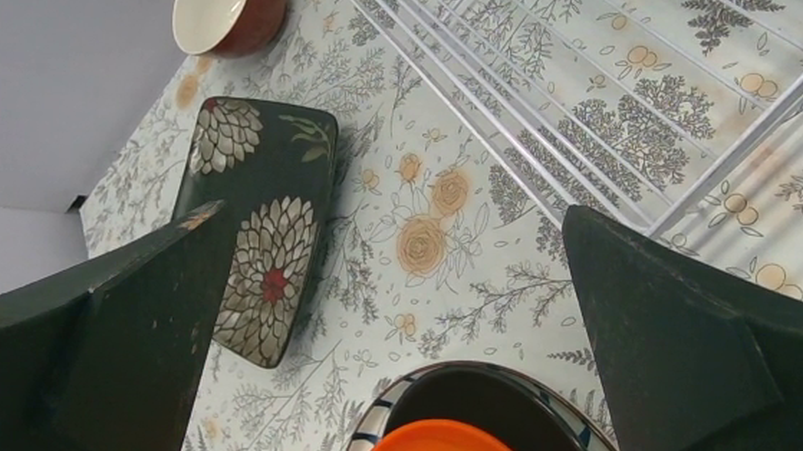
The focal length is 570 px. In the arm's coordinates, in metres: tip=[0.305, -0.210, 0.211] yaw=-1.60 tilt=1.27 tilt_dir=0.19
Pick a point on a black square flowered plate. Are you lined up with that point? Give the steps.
Black square flowered plate: at (260, 154)
Where the gripper would land if it went straight down: (610, 279)
Gap right in the picture ≈ -0.282 m
Gap up in the picture ≈ 0.120 m
Picture right, in the arm's axes = (cos(yaw), sin(yaw)) = (cos(-1.60), sin(-1.60)) = (-0.029, -1.000)
Picture up, in the arm's axes = (-sin(yaw), cos(yaw)) = (1.000, -0.029)
Move = gap right * picture right + gap up * picture up = -0.282 * (-0.029, -1.000) + 0.120 * (1.000, -0.029) = (0.128, 0.279) m
New position = tip + move = (0.305, -0.210) + (0.128, 0.279) = (0.433, 0.069) m
Distance to move = sqrt(0.128^2 + 0.279^2) = 0.307 m
Lined up (within 0.02 m)? 0.307 >= 0.02, so no
